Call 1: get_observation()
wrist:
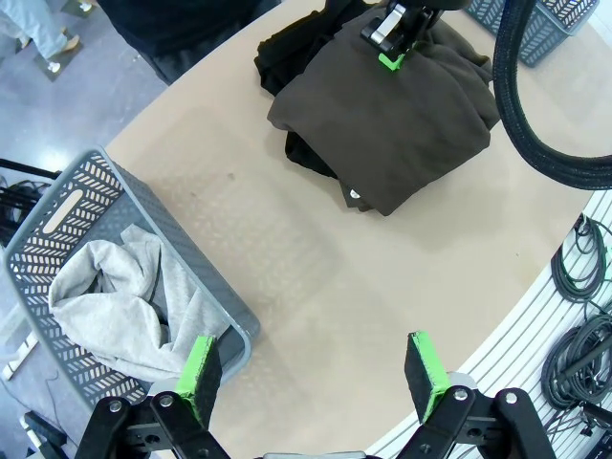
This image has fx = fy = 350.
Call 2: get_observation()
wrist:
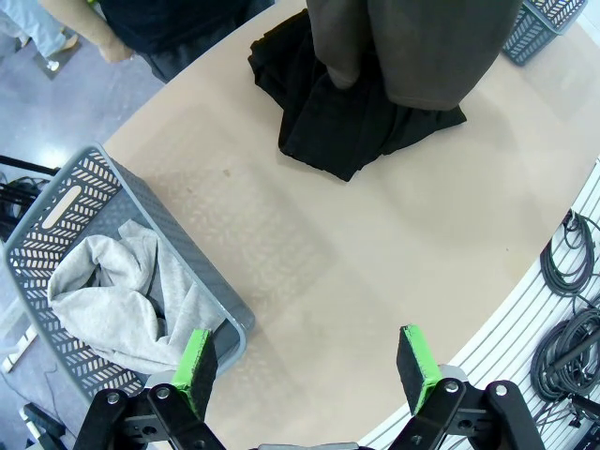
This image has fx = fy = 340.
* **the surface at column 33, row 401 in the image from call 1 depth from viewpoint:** 50 inches
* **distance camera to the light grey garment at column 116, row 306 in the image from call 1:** 14 inches
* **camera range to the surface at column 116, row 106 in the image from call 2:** 57 inches
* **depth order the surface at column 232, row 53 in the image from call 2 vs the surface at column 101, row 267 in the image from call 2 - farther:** the surface at column 232, row 53 in the image from call 2
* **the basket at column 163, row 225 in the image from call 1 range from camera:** 14 inches
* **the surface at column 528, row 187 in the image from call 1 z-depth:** 18 inches
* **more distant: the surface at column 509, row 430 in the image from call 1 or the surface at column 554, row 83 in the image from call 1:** the surface at column 554, row 83 in the image from call 1
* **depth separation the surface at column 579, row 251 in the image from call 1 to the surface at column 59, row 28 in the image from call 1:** 30 inches
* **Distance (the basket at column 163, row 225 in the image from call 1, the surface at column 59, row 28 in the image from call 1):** 75 inches
